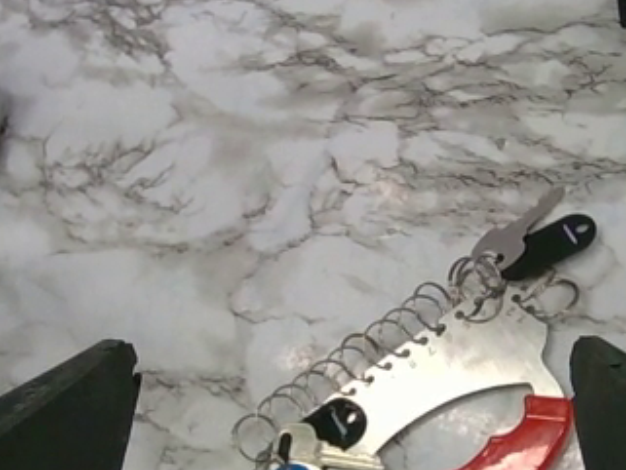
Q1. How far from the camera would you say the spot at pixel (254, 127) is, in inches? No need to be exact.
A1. roughly 18 inches

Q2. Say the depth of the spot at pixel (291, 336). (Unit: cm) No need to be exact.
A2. roughly 38 centimeters

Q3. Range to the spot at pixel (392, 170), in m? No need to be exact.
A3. roughly 0.40 meters

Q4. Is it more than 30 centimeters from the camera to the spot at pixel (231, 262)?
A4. yes

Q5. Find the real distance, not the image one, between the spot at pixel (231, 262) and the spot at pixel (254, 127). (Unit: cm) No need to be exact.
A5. roughly 9 centimeters

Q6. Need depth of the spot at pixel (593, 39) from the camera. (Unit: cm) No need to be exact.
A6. roughly 38 centimeters

